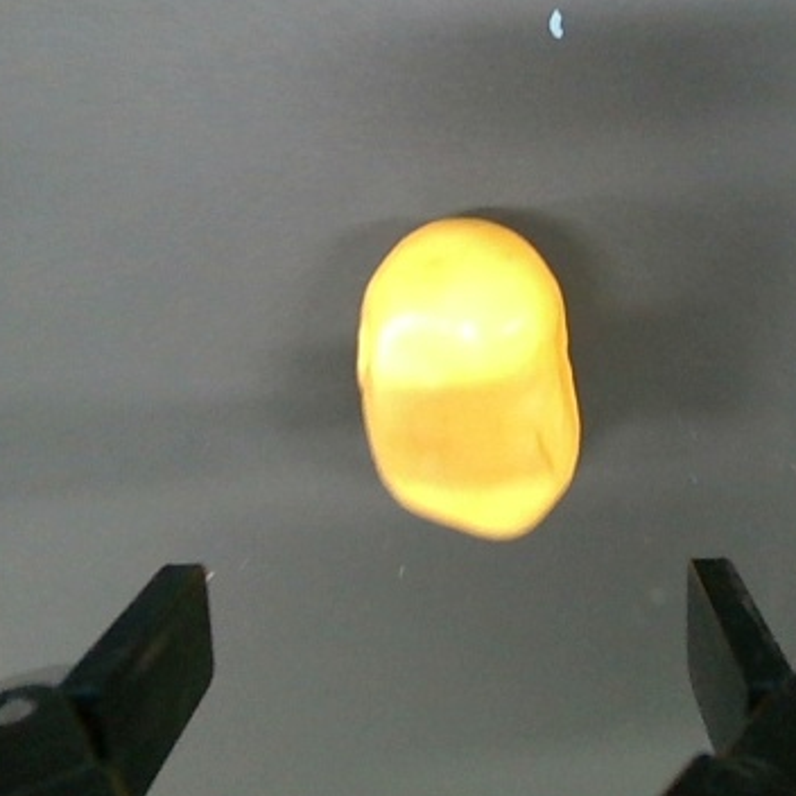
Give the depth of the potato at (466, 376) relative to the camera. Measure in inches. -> About 8.0 in from the camera.
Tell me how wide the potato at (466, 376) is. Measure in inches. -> Best guess: 2.1 in.
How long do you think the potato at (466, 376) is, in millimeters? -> Somewhere around 82 mm.
